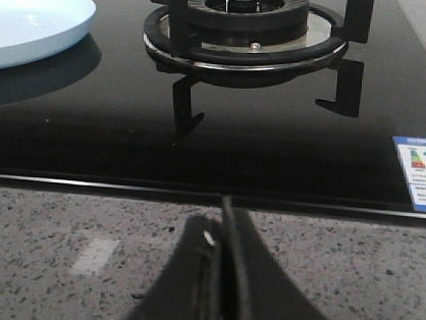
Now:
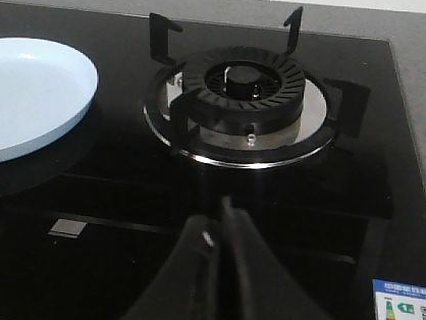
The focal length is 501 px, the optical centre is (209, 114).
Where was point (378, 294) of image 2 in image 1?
[401, 145]
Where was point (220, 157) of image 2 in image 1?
[223, 59]
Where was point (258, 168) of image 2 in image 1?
[264, 69]
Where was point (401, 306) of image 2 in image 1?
out of view
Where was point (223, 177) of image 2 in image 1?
[227, 77]
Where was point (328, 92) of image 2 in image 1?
[333, 17]
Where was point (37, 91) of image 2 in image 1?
[34, 26]
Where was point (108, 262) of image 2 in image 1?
[104, 134]
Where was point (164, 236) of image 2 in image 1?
[165, 116]
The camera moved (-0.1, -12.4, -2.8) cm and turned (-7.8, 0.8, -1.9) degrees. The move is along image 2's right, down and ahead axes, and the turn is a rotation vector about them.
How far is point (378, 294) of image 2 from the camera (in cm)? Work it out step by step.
In image 1: (401, 145)
Lens distortion: small
With the camera's turn undone = (401, 145) rotated by (7.8, -0.8, 1.9) degrees = (393, 83)
Shift in y = 83 − 294 = -211 px
Pixels from centre = 83 − 114 = -31 px
Depth = (focal length × move down − pixels from centre × move ahead) / shift = (501 × (-12.4) − (-31) × (-2.8)) / (-211) = (-6212.4 − 86.8) / (-211) = -6299.2 / (-211) = 29.9 cm
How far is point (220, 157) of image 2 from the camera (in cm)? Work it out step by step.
In image 1: (223, 59)
Lens distortion: small
With the camera's turn undone = (223, 59) rotated by (7.8, -0.8, 1.9) degrees = (219, -11)
Shift in y = -11 − 157 = -168 px
Pixels from centre = -11 − 114 = -125 px
Depth = (focal length × move down − pixels from centre × move ahead) / shift = (501 × (-12.4) − (-125) × (-2.8)) / (-168) = (-6212.4 − 350) / (-168) = -6562.4 / (-168) = 39.1 cm
